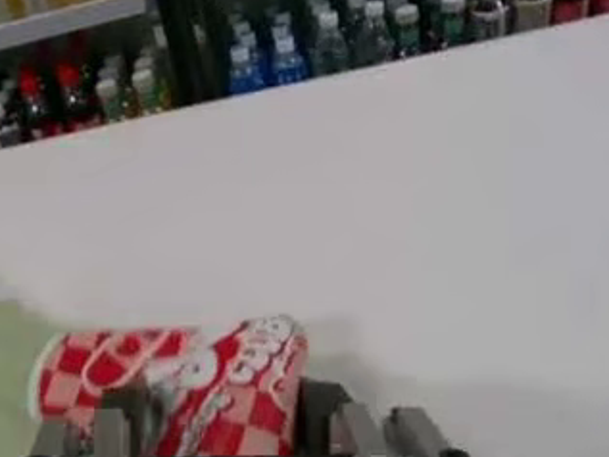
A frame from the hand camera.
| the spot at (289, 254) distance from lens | 30.3 centimetres |
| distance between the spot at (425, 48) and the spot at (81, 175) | 95.4 centimetres |
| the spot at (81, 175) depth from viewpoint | 39.5 centimetres |
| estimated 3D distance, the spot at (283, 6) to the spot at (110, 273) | 108.1 centimetres |
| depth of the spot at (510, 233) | 29.4 centimetres |
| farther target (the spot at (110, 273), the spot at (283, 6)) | The spot at (283, 6) |
